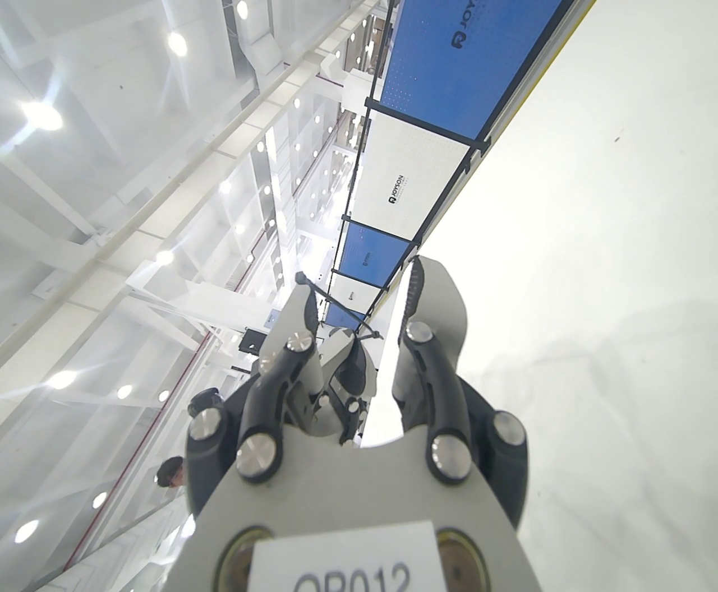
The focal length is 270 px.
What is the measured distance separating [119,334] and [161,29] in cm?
697.4

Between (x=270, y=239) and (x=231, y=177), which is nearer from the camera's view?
(x=231, y=177)

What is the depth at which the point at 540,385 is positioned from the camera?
17.3 centimetres

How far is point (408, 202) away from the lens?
9.285ft

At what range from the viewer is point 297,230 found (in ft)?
29.04

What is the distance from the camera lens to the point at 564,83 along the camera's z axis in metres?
0.27

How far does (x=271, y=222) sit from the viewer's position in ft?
29.41

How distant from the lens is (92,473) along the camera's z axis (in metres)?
6.51

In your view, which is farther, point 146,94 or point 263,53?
point 263,53

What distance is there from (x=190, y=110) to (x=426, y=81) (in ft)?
24.36

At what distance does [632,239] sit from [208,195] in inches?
311.10

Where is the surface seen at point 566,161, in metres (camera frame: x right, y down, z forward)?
(0.180, -0.109, 0.227)

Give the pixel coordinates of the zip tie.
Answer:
[342, 307]

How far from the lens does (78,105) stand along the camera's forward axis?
4720mm

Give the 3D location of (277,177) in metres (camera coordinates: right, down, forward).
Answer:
(-2.881, -3.512, 8.340)

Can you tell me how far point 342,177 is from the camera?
8993 mm

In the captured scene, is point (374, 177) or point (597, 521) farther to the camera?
point (374, 177)

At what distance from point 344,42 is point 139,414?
46.383ft
